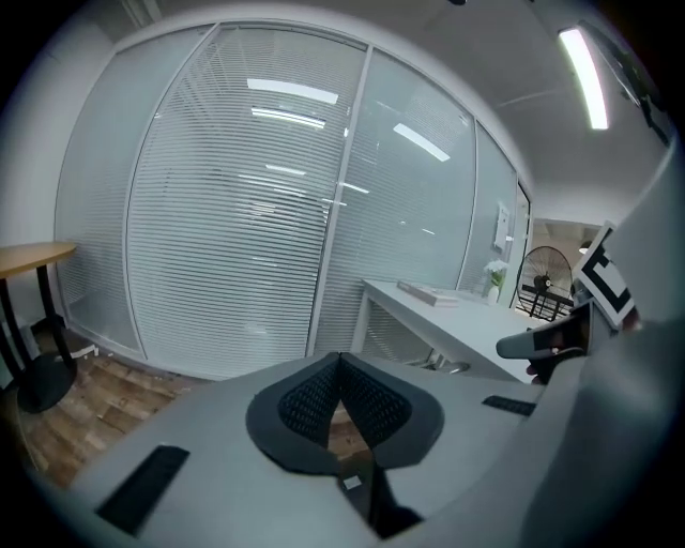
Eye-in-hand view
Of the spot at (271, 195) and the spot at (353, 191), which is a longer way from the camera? The spot at (353, 191)
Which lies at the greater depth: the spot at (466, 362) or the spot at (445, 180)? The spot at (445, 180)
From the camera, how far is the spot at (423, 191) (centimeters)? 84.4 cm
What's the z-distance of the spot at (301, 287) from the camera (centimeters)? 78.1 cm
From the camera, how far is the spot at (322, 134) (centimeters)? 62.5 cm
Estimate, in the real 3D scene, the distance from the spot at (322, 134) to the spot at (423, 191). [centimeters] 64.5 cm
